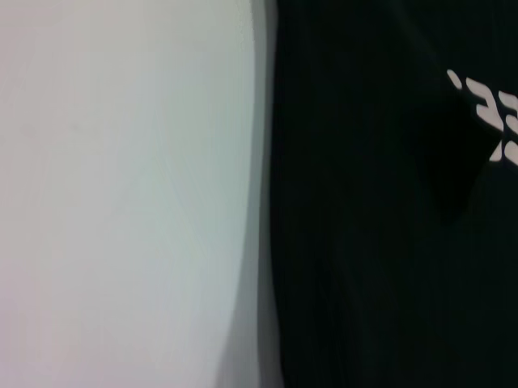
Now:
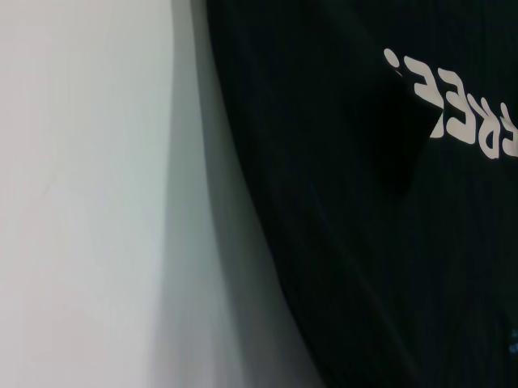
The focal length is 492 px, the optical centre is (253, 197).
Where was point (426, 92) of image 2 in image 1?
[487, 114]
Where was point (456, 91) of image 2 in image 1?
[515, 115]
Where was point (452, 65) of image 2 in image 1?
[514, 88]
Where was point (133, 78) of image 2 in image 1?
[206, 87]
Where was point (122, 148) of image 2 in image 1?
[192, 153]
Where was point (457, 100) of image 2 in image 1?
[516, 124]
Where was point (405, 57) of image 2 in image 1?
[467, 79]
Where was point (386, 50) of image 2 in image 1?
[449, 71]
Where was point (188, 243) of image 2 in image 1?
[247, 249]
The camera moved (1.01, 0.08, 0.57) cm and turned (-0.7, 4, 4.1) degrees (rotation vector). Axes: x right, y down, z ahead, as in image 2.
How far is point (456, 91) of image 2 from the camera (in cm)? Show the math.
Same point in image 1: (515, 115)
Lens distortion: small
Corrected for the turn = (515, 115) rotated by (0.7, -4, -4.1) degrees = (467, 95)
Shift in x = 467 - 456 = 11 px
Pixels from centre = 467 - 253 = 214 px
Depth = (focal length * move right - pixels from centre * move ahead) / shift = (492 * 1.01 - 214 * 0.57) / 11 = (496.92 - 121.98) / 11 = 374.94 / 11 = 34.1 cm
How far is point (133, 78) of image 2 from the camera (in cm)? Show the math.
Same point in image 1: (206, 87)
Lens distortion: small
Corrected for the turn = (206, 87) rotated by (0.7, -4, -4.1) degrees = (163, 84)
Shift in x = 163 - 133 = 30 px
Pixels from centre = 163 - 253 = -90 px
Depth = (focal length * move right - pixels from centre * move ahead) / shift = (492 * 1.01 - (-90) * 0.57) / 30 = (496.92 - (-51.3)) / 30 = 548.22 / 30 = 18.3 cm
